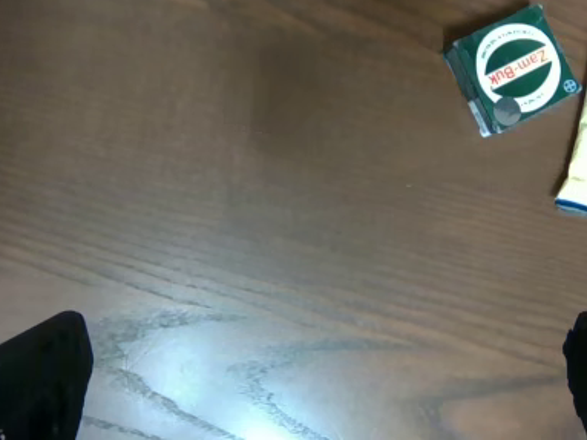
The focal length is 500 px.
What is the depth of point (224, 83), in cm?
30.7
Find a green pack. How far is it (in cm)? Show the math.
Pixel: (506, 62)
Opposite edges: (463, 94), (558, 47)
Size in pixels = sqrt((558 - 463)**2 + (94 - 47)**2) = 106 px
Real size ~ 6.5 cm
Distance = focal length * real size / size in pixels = 500 * 6.5 / 106 = 30.7 cm
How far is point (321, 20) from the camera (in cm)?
31.7
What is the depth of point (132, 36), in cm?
30.2
